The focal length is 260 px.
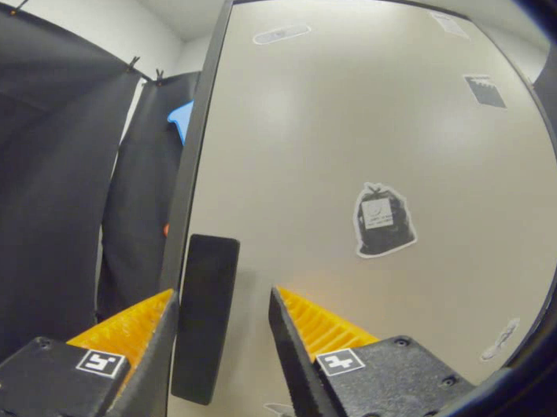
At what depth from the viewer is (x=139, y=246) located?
0.501 m

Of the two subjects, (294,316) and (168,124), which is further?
(168,124)

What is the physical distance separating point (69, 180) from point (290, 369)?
0.669m

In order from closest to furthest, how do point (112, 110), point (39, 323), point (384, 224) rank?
point (384, 224) → point (39, 323) → point (112, 110)

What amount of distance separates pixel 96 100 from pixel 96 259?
0.540 m

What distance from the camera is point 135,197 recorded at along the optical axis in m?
0.528

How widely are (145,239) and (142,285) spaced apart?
0.125m

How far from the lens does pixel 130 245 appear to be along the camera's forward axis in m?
0.499

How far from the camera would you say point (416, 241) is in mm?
127

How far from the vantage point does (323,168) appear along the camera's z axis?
146 mm

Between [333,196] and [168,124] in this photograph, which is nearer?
[333,196]

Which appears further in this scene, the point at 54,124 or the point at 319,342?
the point at 54,124

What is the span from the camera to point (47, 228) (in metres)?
0.419

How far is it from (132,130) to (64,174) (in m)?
0.246

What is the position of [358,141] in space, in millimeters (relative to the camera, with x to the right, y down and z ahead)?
(51, -45, 146)

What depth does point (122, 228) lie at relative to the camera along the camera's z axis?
0.499 m

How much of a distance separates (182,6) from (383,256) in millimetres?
1589

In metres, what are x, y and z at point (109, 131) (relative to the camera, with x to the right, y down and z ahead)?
(-0.472, -0.252, 0.566)

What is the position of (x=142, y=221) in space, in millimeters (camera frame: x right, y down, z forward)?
(-311, 37, 516)

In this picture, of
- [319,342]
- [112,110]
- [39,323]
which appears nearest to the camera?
[319,342]

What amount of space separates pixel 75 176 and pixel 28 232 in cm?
21.8

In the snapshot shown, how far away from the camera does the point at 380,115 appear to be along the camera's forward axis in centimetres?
14.7

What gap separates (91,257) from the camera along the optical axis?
489 millimetres
